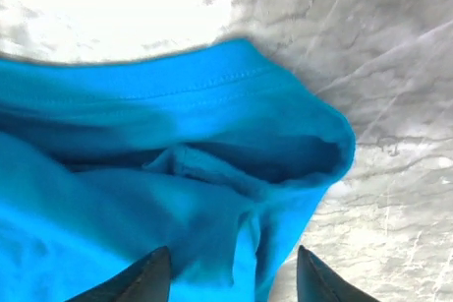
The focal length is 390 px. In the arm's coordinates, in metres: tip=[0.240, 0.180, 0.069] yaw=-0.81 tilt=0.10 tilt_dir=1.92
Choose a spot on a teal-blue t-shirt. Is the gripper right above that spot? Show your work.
Teal-blue t-shirt: at (64, 171)
Where the gripper would land: (238, 213)
Error right in the image ≈ -0.077 m
Error up in the image ≈ 0.010 m
Image right, in the arm's axes = (cos(yaw), sin(yaw)) = (cos(-0.81), sin(-0.81)) = (0.689, -0.724)
Image up, in the arm's axes = (-sin(yaw), cos(yaw)) = (0.724, 0.689)
Move = error right × image right + error up × image up = -0.077 × (0.689, -0.724) + 0.010 × (0.724, 0.689) = (-0.046, 0.063) m
New position = tip + move = (0.240, 0.180) + (-0.046, 0.063) = (0.194, 0.243) m
Length of the move = √((-0.046)² + 0.063²) = 0.078 m
Lined up (within 0.02 m)? 0.078 ≥ 0.02, so no
